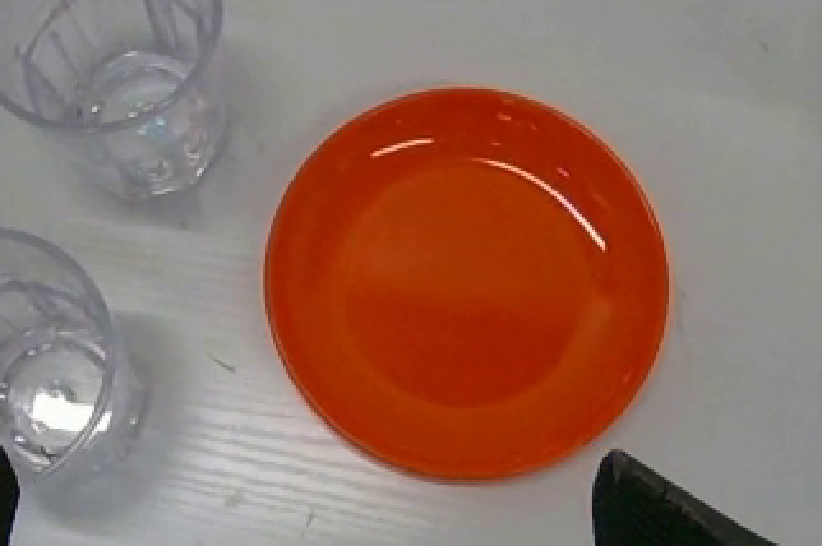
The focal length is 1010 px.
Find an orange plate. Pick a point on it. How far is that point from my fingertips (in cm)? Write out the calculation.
Where the fingertips would meet: at (296, 466), depth ≈ 14.9 cm
Orange plate: at (463, 281), depth ≈ 38.7 cm
Forward = object depth - fingertip depth = 38.7 - 14.9 = 23.8 cm
Right of the fingertips ≈ 5.5 cm
Down from the fingertips ≈ -4.4 cm
Straight-line distance = √(forward² + right² + down²) = √(23.8² + 5.5² + (-4.4)²) = 24.8 cm
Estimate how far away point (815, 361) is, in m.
0.382
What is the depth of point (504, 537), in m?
0.371
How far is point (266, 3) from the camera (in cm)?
41.2
